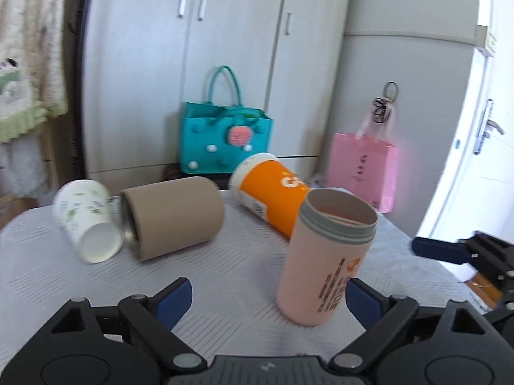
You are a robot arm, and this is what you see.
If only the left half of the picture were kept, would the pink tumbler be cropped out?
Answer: yes
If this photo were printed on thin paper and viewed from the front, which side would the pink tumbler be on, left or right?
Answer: right
